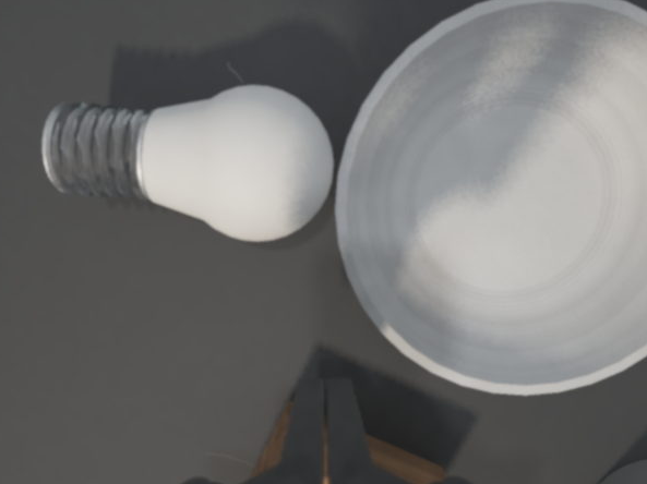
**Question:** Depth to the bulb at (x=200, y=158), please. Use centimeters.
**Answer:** 11.0 cm

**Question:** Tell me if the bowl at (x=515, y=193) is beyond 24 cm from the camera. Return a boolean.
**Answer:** false

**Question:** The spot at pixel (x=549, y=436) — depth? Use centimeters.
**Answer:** 16.6 cm

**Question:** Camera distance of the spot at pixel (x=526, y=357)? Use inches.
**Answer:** 5.7 in

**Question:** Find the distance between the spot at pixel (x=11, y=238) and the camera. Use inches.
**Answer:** 6.0 in

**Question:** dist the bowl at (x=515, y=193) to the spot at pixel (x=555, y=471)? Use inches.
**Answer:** 4.1 in

